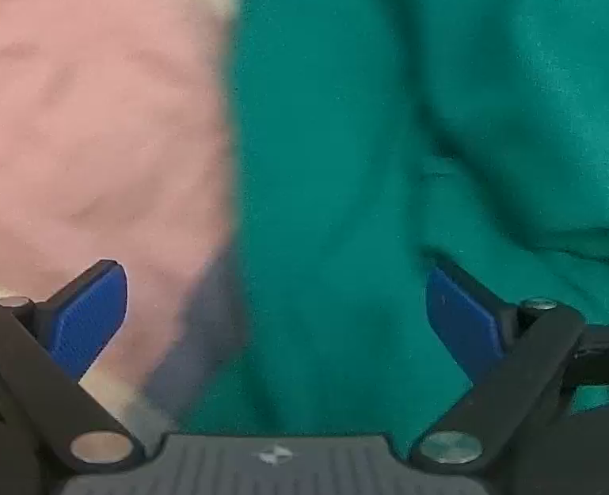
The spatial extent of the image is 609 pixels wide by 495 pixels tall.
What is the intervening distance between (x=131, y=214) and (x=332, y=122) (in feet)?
0.287

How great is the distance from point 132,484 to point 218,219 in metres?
0.177

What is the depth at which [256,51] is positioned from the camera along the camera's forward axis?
0.751ft

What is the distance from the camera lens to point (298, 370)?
208 mm

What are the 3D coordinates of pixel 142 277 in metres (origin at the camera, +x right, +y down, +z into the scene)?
(-0.061, 0.012, 0.216)

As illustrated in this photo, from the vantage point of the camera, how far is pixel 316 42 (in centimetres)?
24.0

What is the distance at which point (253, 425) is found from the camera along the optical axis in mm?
209

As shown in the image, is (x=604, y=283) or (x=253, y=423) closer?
(x=253, y=423)

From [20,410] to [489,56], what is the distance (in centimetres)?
22.9

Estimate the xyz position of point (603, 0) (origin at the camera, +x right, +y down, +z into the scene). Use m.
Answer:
(0.152, -0.116, 0.246)

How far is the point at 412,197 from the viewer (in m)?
0.237

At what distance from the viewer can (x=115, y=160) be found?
0.218 metres

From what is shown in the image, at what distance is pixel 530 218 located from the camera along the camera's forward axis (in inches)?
8.94

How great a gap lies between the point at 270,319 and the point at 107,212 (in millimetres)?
73

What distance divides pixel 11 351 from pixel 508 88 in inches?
8.25

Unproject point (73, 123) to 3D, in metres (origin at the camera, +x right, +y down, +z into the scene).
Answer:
(-0.090, -0.046, 0.213)

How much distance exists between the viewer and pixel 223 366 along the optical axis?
22.1 cm

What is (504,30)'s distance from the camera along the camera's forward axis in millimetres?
231

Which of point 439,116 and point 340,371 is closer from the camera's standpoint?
point 340,371

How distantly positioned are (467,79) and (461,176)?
44 mm
